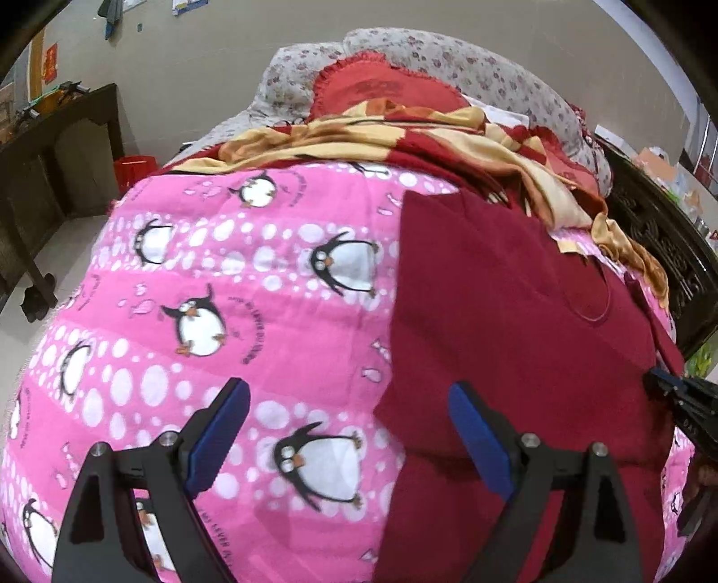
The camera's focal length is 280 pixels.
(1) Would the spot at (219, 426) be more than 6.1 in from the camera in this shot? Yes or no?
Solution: No.
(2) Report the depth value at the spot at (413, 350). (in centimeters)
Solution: Approximately 15.7 cm.
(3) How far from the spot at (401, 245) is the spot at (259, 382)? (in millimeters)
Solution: Approximately 122 mm.
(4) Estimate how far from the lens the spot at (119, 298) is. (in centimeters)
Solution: Approximately 15.8 cm.
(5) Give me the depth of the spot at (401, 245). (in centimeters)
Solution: Approximately 17.2 cm.
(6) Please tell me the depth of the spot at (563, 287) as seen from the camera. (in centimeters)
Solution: Approximately 19.8 cm.
